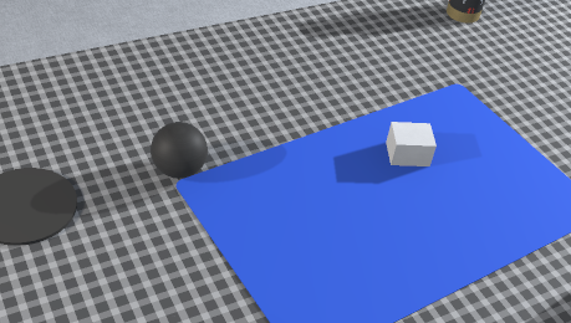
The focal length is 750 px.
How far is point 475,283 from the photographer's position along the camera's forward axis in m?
0.708

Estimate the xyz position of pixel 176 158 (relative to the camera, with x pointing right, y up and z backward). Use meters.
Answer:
(-0.106, 0.003, -0.731)

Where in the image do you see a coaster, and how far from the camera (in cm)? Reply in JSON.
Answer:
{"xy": [23, 206], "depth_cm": 71.8}

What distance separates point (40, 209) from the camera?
71.8cm

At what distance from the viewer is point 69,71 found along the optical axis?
0.877 m

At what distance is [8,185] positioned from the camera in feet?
2.412

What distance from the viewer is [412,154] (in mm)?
805

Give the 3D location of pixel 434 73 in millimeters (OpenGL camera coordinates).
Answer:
(186, 109, -945)

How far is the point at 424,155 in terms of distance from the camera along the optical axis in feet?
2.648

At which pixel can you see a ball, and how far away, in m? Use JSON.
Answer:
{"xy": [179, 149], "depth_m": 0.730}

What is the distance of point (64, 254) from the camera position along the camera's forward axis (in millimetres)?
687

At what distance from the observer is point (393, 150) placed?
0.804 metres
